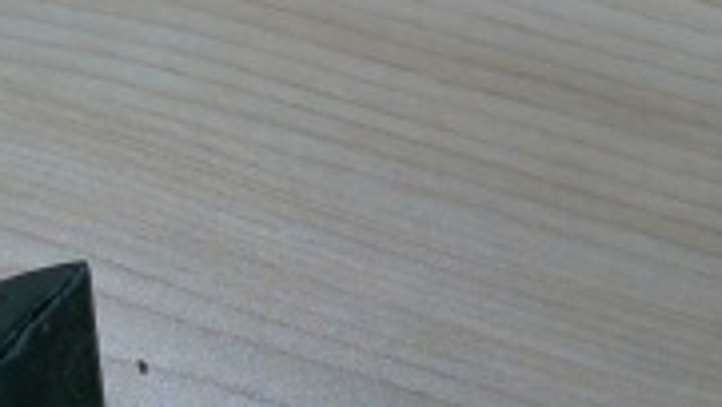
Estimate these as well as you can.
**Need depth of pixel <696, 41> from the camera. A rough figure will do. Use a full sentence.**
Pixel <696, 41> has a depth from the camera of 0.16 meters.

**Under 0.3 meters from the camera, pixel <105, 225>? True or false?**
true

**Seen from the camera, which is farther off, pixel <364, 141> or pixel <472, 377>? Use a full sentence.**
Out of pixel <364, 141> and pixel <472, 377>, the one further from the camera is pixel <364, 141>.

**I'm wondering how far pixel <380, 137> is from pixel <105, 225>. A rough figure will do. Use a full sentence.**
Measured point to point, pixel <105, 225> and pixel <380, 137> are 0.05 meters apart.

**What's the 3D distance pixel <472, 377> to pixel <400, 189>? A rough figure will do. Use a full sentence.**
A straight line from pixel <472, 377> to pixel <400, 189> would be 0.03 meters long.

